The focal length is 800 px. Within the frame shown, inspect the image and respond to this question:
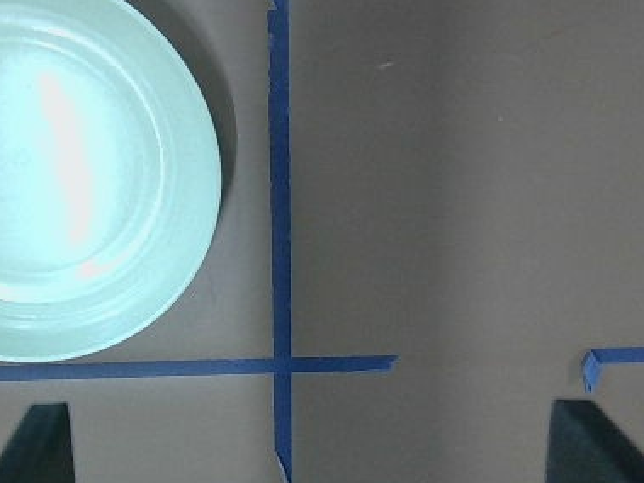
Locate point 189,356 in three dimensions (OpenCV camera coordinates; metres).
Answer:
(-0.073, 0.063, 0.431)

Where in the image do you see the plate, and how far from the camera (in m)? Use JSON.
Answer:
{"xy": [9, 159], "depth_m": 0.373}

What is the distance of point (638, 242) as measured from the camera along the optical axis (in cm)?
42.5

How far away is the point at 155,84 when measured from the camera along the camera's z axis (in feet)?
1.174

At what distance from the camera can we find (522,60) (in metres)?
0.382

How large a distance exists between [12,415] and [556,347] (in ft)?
0.999

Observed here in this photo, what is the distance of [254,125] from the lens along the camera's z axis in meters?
0.383

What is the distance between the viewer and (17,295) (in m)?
0.398

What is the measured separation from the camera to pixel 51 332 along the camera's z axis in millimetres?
400

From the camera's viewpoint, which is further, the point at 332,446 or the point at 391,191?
the point at 332,446

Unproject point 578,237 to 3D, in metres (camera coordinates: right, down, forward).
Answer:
(0.131, -0.002, 0.422)

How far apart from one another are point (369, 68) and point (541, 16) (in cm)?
8.2

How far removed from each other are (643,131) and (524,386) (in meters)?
0.151

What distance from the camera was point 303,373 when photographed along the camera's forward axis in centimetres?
44.1

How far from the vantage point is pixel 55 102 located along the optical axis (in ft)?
1.195

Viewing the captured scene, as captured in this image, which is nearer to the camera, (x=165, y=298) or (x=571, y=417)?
(x=571, y=417)

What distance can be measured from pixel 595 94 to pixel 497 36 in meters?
0.057
